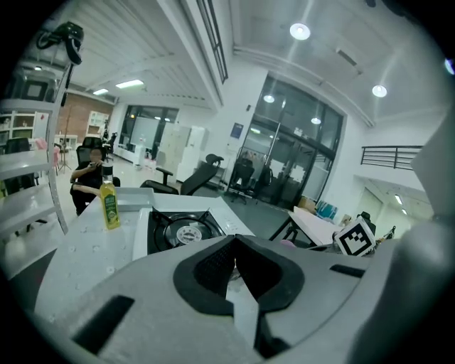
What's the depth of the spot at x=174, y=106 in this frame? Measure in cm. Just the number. 313
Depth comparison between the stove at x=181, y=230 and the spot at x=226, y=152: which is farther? spot at x=226, y=152
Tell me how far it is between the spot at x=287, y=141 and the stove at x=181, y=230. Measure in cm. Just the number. 393
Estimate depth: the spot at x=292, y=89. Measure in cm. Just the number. 293
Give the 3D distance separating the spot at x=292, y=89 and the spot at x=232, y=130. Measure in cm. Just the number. 290
